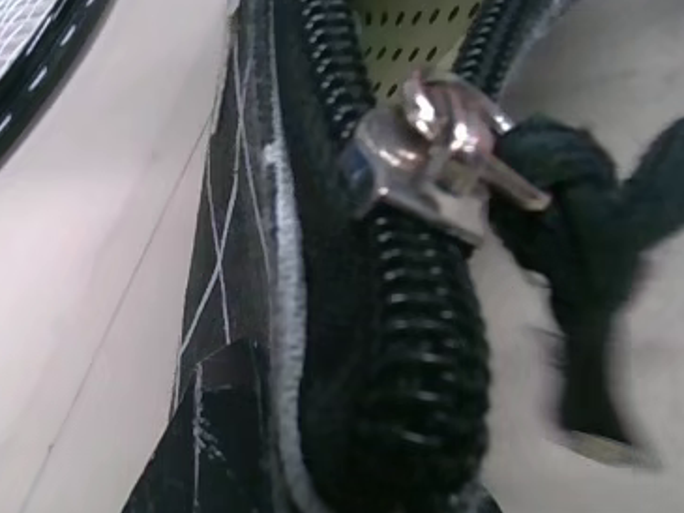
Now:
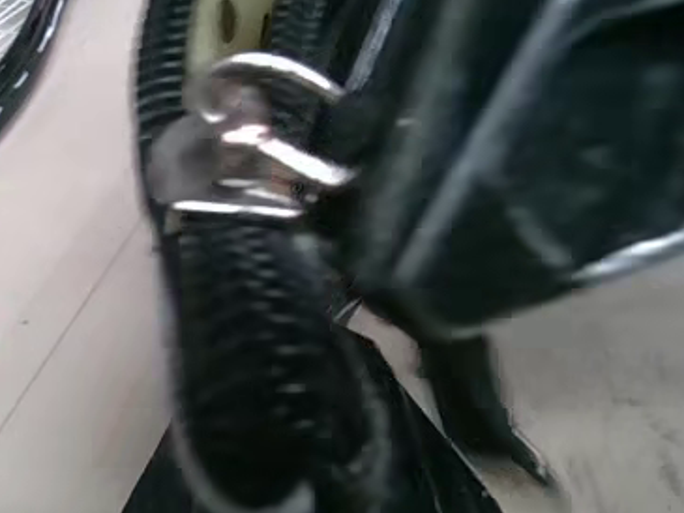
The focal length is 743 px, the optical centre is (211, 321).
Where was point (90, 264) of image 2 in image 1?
[202, 92]
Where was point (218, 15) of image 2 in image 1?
moved
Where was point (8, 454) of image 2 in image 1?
[157, 256]
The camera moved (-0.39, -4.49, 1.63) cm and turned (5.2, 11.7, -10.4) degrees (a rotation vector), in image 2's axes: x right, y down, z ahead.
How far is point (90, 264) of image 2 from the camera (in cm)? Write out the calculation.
Match in image 1: (202, 92)
Lens distortion: small
With the camera's turn undone = (202, 92) rotated by (-5.2, -11.7, 10.4) degrees = (86, 149)
Parallax in y = 149 - 264 = -115 px
Pixels from centre = 149 - 321 = -172 px
Depth = (focal length × move down - pixels from centre × move ahead) / parallax = (743 × (-4.49) - (-172) × 1.63) / (-115) = (-3336.07 - (-280.36)) / (-115) = -3055.71 / (-115) = 26.6 cm
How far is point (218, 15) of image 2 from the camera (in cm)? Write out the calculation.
Match in image 1: it moved, so can't triangulate
Depth ≈ 7.2 cm
